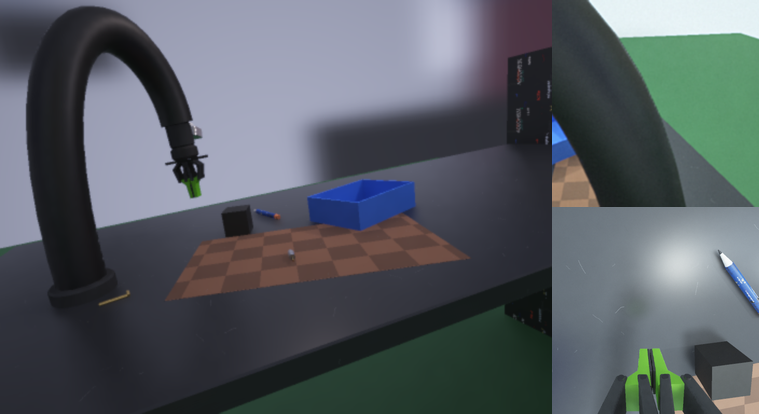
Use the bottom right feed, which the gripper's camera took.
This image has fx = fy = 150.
Prompt: How much more must the gripper move forward for its fingers to be level with the pen?
Options: 134 mm | 71 mm | 256 mm | 488 mm
Response: 71 mm

Prompt: how far is the cube off the gripper line vertically in the hand cam
Options: up: 35 mm | down: 35 mm
Response: down: 35 mm

Prompt: Right or left: which way to slide the gripper toward the cube?
Options: left | right
Response: right

Prompt: Aligning with the pen. Lateral correction? Vertical correction?
Options: right: 129 mm, down: 60 mm | left: 129 mm, down: 60 mm | left: 129 mm, up: 60 mm | right: 129 mm, up: 60 mm
Response: right: 129 mm, up: 60 mm

Prompt: How far must you still advance to be level with the cube?
Options: 29 mm | 46 mm
Response: 29 mm

